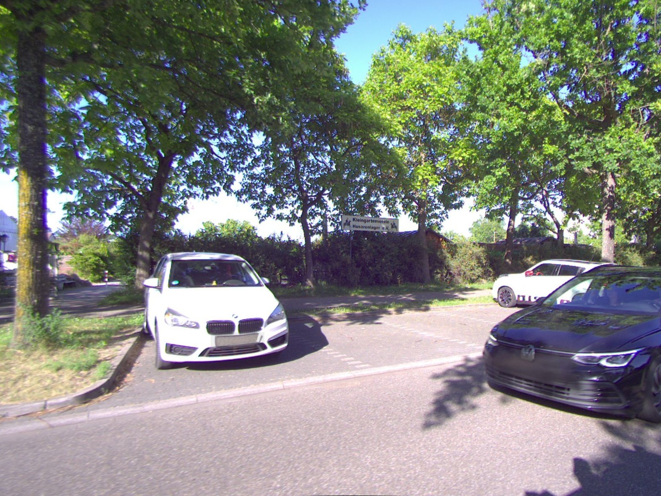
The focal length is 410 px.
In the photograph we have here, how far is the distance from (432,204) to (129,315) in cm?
1769

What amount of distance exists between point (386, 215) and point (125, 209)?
11.0m

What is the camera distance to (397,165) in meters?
14.6

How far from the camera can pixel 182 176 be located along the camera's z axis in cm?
1622

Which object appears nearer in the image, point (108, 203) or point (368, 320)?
point (368, 320)

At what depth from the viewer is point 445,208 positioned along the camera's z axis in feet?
75.4

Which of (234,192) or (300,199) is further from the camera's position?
(300,199)

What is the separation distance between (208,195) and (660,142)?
1560 centimetres

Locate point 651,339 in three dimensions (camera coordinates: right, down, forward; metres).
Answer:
(3.25, 0.90, 3.92)

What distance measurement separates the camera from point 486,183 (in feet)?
41.4

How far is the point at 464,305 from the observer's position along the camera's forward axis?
12.3 meters

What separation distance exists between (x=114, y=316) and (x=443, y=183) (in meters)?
18.8

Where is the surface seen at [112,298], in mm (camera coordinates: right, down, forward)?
(-5991, 1345, 11636)

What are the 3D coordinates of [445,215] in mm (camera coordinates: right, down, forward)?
(6644, -1777, 23083)

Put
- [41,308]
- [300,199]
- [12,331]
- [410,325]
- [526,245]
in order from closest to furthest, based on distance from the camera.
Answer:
[41,308] → [12,331] → [410,325] → [300,199] → [526,245]

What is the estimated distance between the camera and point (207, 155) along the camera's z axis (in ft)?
53.6

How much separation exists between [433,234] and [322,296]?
11.1 meters

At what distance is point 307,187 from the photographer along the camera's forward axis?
17.3 meters

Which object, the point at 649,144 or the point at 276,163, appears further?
the point at 276,163

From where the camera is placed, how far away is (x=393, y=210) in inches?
862

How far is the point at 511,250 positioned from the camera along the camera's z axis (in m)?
24.0

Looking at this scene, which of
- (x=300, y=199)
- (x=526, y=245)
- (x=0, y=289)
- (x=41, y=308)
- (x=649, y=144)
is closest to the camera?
(x=41, y=308)

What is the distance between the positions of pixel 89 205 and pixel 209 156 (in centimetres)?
489
